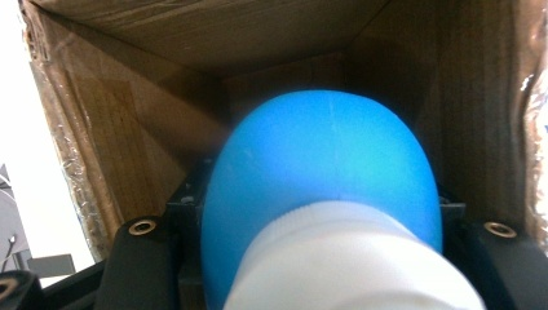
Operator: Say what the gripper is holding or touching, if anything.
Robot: The gripper appears to be holding a blue bottle with a white top between its black fingers.
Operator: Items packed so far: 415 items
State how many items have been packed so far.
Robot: 415 items
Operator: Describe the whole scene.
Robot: A blue bottle with a white top is seen from above, between the black parts of a gripper. Behind it is the inside of an open brown cardboard box with shiny clear tape along its edges. A bright white surface and some dark items are visible outside the box on the left.
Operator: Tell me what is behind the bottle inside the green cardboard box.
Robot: The cardboard box is brown, not green, and only its bare inner walls and shadows can be seen behind the bottle.
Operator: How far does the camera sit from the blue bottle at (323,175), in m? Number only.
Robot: 0.071
